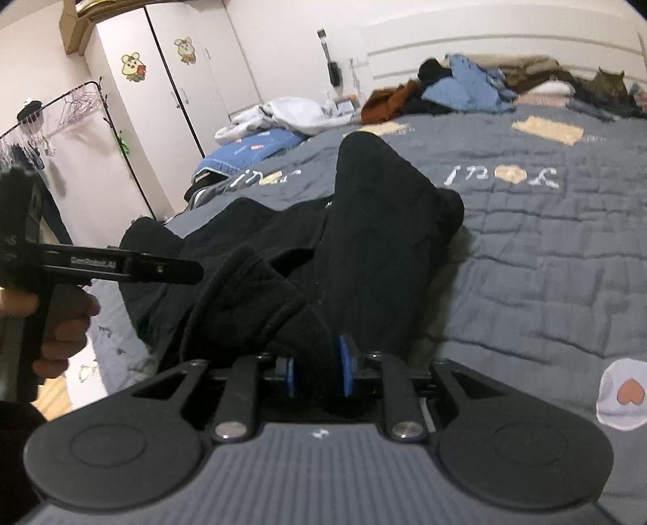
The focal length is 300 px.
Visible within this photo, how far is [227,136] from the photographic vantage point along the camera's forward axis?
3.733ft

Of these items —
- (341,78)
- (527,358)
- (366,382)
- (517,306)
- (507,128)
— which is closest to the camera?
(366,382)

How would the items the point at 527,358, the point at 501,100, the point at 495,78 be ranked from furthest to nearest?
1. the point at 495,78
2. the point at 501,100
3. the point at 527,358

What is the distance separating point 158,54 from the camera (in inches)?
57.89

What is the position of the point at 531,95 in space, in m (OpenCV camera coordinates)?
(0.876, -0.736, 0.863)

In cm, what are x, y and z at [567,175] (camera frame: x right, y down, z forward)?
(39.4, -15.3, 34.3)

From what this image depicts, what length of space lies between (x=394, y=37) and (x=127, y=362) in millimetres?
1919

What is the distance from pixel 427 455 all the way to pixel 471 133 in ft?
2.492

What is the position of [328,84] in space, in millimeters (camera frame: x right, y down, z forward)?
(53, -1353, 1875)

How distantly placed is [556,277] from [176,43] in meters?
2.478

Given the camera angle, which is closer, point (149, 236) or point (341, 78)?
point (149, 236)

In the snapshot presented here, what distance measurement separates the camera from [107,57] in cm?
121.4

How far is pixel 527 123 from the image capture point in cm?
60.7

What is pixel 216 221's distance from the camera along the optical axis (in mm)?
448

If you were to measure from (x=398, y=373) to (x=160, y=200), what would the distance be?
2256 mm

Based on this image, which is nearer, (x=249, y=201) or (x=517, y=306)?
(x=517, y=306)

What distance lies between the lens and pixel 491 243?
29.1 centimetres

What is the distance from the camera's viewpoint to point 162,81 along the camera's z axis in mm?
1569

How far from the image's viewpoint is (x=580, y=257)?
0.745 feet

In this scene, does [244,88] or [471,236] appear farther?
[244,88]

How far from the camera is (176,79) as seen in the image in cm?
164.0

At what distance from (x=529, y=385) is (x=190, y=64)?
247.6cm

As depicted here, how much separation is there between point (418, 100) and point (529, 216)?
0.827 meters
